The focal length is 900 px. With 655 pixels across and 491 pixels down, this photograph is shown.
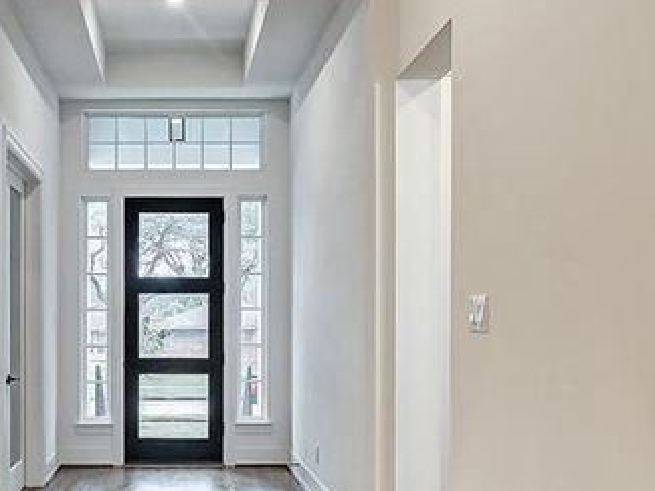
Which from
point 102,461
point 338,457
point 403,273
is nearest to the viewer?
point 403,273

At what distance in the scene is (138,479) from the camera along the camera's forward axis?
6201 millimetres

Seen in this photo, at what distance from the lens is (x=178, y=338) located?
23.2ft

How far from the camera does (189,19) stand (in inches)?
232

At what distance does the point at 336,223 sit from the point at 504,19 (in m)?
2.46

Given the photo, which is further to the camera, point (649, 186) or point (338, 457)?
point (338, 457)

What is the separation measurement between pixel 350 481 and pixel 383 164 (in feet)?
5.49

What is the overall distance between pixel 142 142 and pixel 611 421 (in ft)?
18.6

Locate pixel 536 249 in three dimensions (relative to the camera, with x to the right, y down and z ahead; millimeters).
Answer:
(518, 21, 2440)

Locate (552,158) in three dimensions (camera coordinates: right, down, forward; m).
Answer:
(0.53, -0.20, 2.36)

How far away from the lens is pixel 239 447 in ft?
23.0

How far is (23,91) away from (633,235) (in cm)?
419

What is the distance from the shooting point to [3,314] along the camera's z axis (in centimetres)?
461

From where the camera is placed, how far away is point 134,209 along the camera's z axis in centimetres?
709

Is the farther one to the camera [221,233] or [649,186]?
[221,233]

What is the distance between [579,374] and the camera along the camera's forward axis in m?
2.17

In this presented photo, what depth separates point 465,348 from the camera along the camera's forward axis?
9.80ft

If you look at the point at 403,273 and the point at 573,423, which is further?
the point at 403,273

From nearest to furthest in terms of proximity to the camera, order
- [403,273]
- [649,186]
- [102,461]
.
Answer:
[649,186], [403,273], [102,461]

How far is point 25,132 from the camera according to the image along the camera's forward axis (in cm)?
531

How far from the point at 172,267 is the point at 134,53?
1.69 meters

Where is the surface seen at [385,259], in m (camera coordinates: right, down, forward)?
(0.22, 0.07, 3.88)

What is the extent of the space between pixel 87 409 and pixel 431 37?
458 cm
